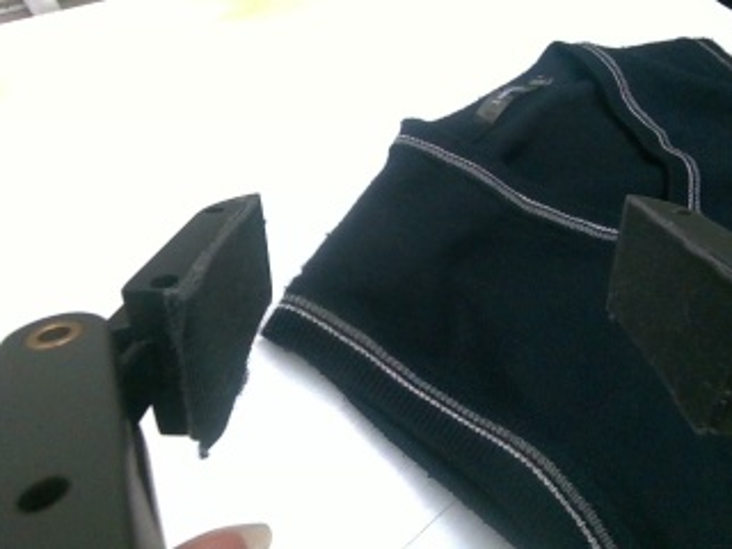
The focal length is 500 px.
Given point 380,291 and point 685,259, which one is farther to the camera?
point 380,291

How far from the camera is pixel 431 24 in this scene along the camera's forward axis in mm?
355

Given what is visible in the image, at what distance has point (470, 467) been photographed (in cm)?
17.8

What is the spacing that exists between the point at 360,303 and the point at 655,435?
0.439ft

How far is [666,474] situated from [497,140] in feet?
0.624

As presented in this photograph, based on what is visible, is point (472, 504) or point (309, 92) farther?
point (309, 92)

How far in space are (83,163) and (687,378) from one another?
275mm

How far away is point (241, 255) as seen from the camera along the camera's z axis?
9.8 centimetres

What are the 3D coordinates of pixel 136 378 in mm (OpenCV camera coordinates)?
(-34, 15, 76)

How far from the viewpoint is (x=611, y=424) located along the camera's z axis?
19.4 cm

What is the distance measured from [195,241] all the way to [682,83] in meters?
0.365

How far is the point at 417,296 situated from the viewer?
21.8cm

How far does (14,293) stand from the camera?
8.52 inches

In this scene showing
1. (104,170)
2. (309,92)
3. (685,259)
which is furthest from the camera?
(309,92)

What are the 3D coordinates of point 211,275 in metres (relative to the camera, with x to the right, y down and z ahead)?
(-0.025, 0.000, 0.085)

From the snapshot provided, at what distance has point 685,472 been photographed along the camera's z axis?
0.187 m

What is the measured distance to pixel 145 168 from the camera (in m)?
0.260

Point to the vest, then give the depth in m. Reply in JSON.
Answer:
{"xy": [566, 284], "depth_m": 0.229}
